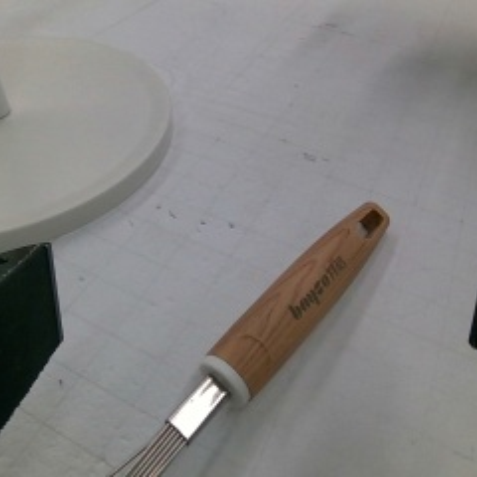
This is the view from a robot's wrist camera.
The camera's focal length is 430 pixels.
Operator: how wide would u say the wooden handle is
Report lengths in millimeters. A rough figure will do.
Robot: 22 mm
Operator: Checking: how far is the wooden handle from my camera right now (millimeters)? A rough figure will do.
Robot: 155 mm
